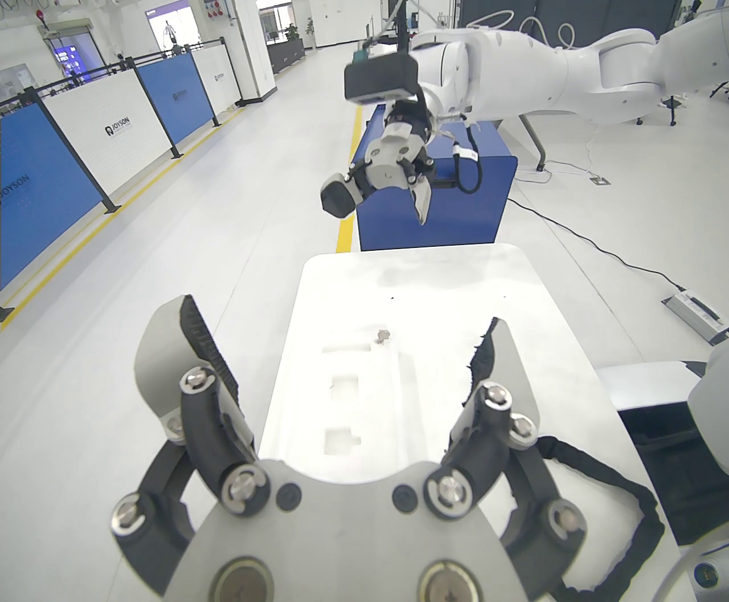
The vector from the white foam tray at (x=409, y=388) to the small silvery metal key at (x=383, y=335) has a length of 11.0 cm.
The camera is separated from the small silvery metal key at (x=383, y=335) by 53.7 cm.
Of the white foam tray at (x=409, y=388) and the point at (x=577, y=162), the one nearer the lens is the white foam tray at (x=409, y=388).
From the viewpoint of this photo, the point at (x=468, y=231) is 77.3 cm away.
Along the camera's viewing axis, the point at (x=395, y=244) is 84.7 cm out.
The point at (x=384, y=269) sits 73.0 cm from the camera.
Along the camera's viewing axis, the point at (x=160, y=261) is 197.6 cm out.
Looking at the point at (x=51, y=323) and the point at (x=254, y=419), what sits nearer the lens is the point at (x=254, y=419).
